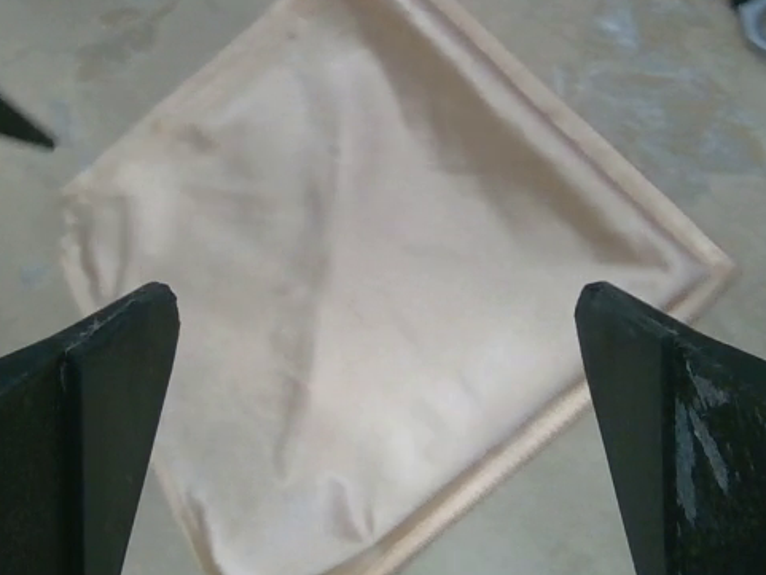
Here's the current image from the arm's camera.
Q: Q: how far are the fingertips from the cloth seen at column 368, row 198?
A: 0.189 m.
